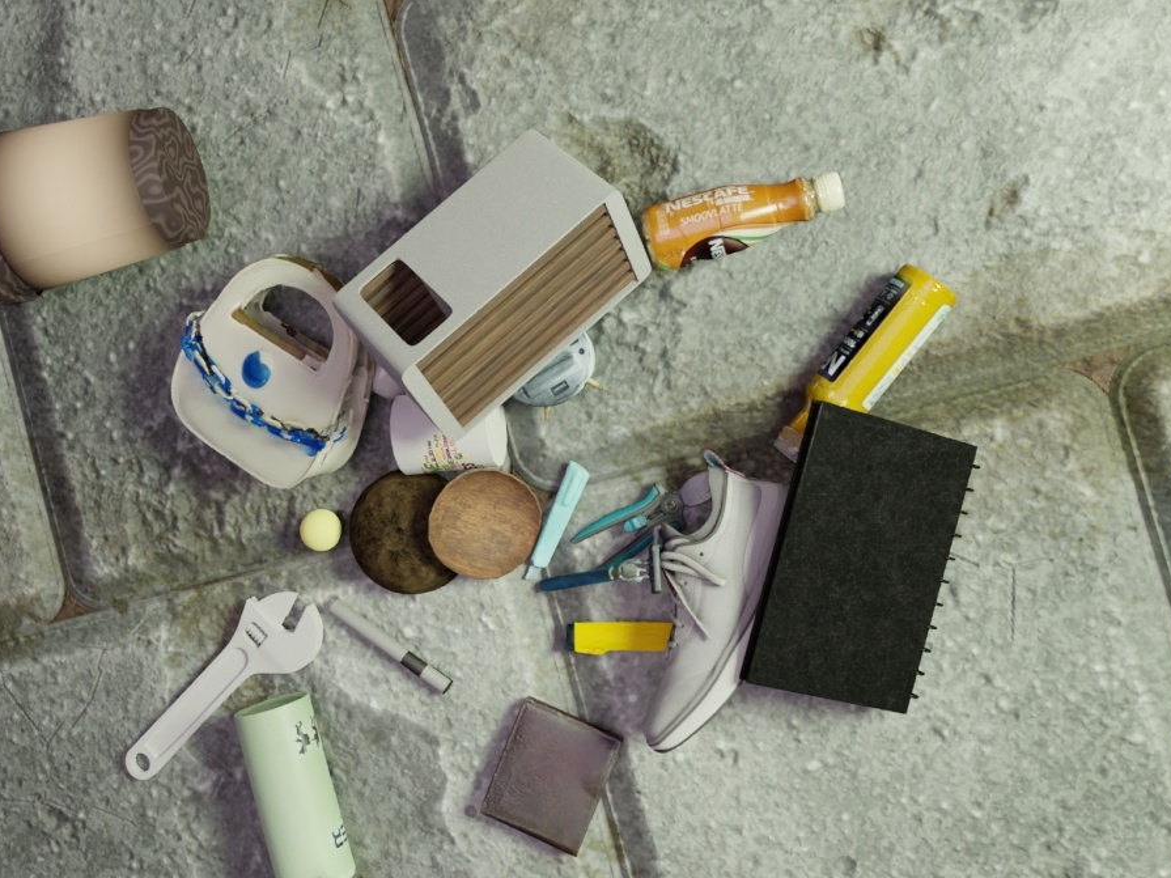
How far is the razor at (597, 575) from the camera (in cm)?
105.8
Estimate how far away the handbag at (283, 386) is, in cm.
111.3
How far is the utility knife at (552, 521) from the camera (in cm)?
110.6
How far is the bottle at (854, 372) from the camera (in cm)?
101.0
